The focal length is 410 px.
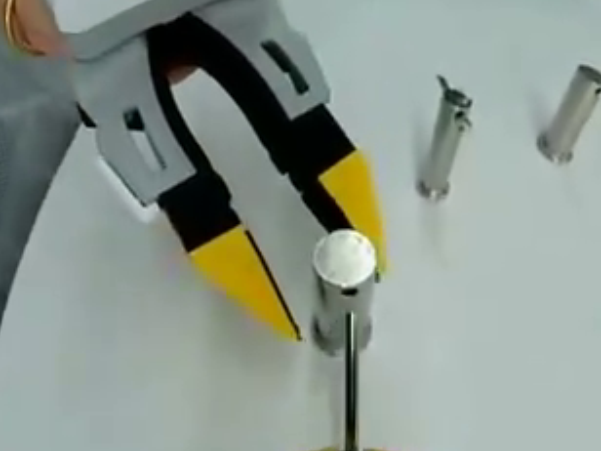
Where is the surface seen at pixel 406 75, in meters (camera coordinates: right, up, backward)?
(0.074, 0.109, -0.276)

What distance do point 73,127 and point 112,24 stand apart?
0.217 meters

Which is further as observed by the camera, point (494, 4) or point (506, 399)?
point (494, 4)

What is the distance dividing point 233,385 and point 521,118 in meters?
0.244

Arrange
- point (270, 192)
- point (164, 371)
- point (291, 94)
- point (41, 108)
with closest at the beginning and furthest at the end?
point (291, 94)
point (164, 371)
point (270, 192)
point (41, 108)

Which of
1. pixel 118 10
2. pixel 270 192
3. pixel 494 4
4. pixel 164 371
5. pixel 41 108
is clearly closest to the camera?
pixel 118 10

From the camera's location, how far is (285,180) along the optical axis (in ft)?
0.735

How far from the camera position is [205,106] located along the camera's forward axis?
0.268 meters

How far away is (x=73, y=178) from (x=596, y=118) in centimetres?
37.5

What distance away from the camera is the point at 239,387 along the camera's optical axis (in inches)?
6.43

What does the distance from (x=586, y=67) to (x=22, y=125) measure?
0.378m

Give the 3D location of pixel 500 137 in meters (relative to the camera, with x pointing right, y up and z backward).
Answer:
(0.125, 0.058, -0.237)

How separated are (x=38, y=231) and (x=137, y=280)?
0.289 feet

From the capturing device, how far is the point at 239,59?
0.148 metres

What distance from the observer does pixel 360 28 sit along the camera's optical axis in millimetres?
317

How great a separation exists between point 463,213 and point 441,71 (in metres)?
0.132

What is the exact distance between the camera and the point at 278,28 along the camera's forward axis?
5.86 inches

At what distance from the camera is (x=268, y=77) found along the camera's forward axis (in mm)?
146

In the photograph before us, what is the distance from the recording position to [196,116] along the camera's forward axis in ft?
0.861

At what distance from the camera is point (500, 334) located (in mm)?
167

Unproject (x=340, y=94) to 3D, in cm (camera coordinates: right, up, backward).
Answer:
(2.5, 8.7, -26.5)

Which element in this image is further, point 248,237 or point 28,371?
point 28,371

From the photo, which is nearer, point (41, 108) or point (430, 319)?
point (430, 319)
